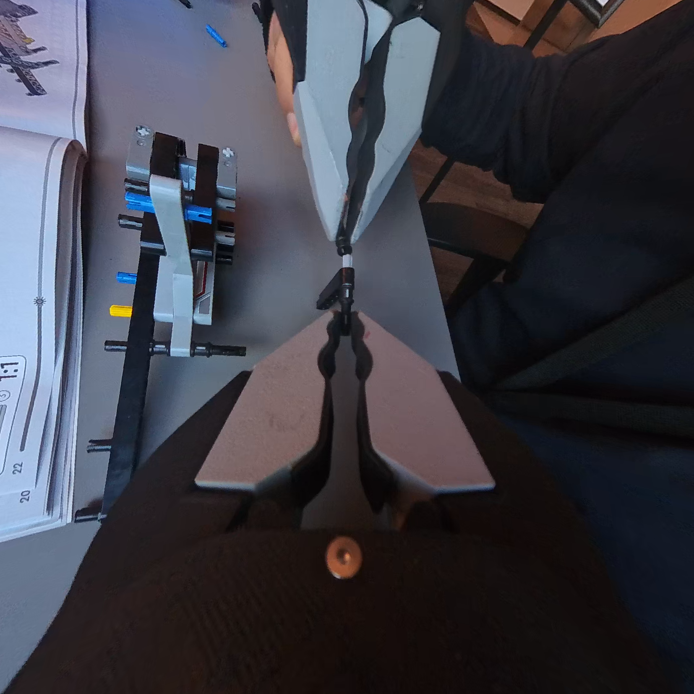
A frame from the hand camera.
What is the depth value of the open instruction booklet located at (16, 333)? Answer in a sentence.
That's 127 millimeters.
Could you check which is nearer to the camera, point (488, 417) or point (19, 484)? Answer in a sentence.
Point (488, 417) is closer.
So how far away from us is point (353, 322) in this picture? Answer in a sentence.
It's roughly 125 millimeters from the lens.
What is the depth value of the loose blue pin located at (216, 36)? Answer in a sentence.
The camera is 280 millimeters from the loose blue pin located at (216, 36).
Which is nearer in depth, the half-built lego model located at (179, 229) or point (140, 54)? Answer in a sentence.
The half-built lego model located at (179, 229) sits closer.
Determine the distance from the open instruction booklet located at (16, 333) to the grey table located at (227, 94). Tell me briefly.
Looks like 244 millimeters.
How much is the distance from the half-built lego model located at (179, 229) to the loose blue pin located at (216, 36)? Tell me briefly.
309 millimeters
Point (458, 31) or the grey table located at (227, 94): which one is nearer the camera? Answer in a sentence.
Point (458, 31) is closest.
